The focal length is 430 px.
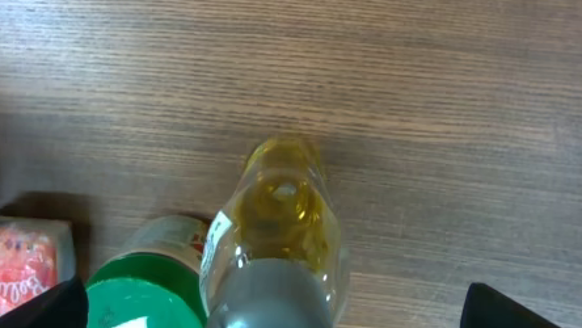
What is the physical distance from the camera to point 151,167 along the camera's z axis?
250 millimetres

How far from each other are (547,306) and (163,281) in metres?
0.23

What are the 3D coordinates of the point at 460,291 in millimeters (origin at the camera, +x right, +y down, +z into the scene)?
(103, 78, 265)

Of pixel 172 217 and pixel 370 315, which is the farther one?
pixel 370 315

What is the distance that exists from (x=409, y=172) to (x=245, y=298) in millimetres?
177

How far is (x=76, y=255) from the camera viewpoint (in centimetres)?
26.1

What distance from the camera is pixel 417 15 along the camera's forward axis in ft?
0.77

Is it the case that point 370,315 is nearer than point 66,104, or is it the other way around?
point 66,104

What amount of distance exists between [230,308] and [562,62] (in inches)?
9.28

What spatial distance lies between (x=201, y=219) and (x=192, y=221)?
0.039 feet

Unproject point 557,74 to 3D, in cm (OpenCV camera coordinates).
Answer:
(14.8, -5.0, 23.9)

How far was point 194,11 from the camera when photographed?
23.3 centimetres

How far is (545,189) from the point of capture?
0.25 m

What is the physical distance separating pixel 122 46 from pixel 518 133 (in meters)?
0.23

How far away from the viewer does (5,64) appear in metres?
0.24

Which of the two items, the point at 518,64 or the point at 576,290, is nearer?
the point at 518,64

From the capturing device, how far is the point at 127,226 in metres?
0.26

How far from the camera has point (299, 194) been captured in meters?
0.13

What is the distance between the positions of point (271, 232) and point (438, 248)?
17.2 cm

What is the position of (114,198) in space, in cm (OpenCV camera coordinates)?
(-10.7, 2.1, 25.4)

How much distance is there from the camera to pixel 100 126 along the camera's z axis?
0.805 ft
